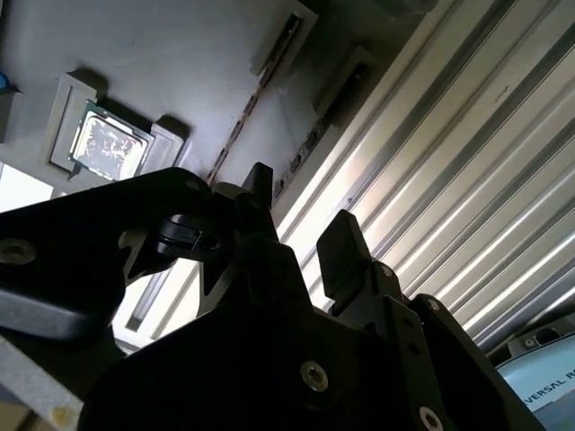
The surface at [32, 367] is 6 in above the tabletop.
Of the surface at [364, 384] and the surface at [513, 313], the surface at [513, 313] is lower.
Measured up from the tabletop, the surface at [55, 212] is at 5 in.
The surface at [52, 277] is 6 in above the tabletop.
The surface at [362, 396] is 6 in above the tabletop.
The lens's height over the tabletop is 8 in.
